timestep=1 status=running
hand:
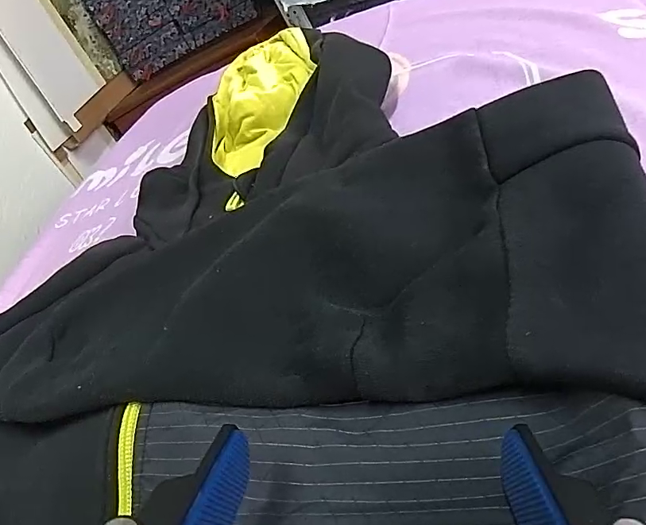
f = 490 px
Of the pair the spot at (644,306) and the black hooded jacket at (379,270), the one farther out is the black hooded jacket at (379,270).
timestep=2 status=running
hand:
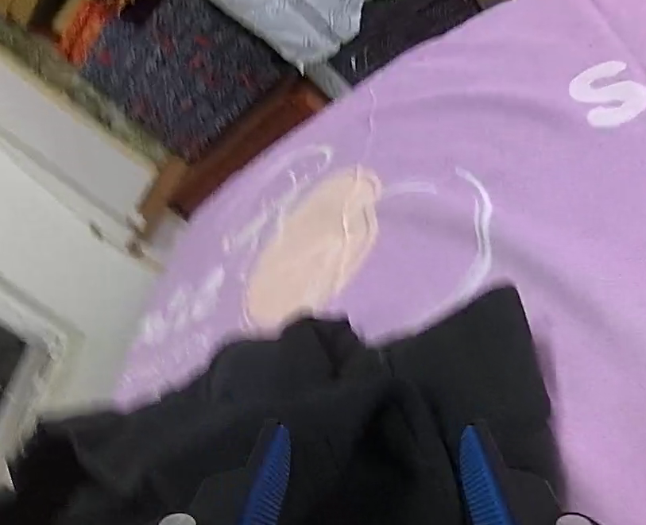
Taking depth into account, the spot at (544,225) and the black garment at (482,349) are 9 cm apart.
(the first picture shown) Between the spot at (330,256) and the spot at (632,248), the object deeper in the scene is the spot at (330,256).
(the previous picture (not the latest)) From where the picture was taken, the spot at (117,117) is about 139 cm away.
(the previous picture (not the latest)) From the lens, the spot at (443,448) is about 12 cm away.
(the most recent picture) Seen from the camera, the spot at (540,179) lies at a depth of 25 cm.
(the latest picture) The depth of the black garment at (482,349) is 17 cm.
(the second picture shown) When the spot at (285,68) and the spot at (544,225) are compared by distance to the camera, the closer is the spot at (544,225).
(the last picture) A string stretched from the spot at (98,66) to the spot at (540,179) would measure 152 cm.
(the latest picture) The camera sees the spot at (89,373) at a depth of 123 cm.
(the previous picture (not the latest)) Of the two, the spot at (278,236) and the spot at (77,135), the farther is the spot at (77,135).
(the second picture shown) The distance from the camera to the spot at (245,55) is 127 cm.
